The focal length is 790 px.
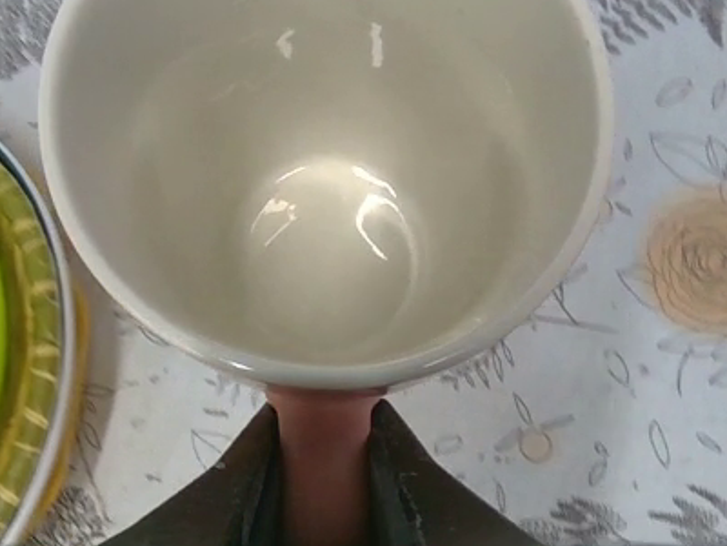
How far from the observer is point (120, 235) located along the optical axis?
12.3 centimetres

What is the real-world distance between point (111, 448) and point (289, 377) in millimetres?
165

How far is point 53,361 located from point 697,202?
19.7cm

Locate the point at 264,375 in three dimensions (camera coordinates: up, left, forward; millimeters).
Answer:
(-14, 13, 105)

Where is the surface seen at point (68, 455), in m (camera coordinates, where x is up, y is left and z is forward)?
(-0.059, 0.096, 0.248)

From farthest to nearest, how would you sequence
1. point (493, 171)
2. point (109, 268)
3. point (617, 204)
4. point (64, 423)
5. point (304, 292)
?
point (617, 204)
point (64, 423)
point (304, 292)
point (493, 171)
point (109, 268)

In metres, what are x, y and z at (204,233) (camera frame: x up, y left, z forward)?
(0.007, 0.031, 0.150)

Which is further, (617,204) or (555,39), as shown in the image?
(617,204)

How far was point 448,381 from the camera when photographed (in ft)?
0.787

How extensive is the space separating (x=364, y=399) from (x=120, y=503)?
15.0 centimetres

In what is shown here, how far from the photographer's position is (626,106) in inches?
10.13

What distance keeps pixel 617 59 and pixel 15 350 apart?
0.679ft

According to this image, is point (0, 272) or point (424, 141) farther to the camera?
point (0, 272)

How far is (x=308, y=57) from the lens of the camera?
0.147m

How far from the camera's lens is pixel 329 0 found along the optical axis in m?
0.139

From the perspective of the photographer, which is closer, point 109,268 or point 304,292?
point 109,268

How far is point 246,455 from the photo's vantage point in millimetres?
108

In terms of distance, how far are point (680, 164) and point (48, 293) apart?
0.195m

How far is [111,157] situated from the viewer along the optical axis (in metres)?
0.126

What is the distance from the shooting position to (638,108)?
25.6cm

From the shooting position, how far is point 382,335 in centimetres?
15.0

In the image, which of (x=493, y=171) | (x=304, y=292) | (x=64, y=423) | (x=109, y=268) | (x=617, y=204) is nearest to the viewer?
(x=109, y=268)

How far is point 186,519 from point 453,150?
0.084 metres
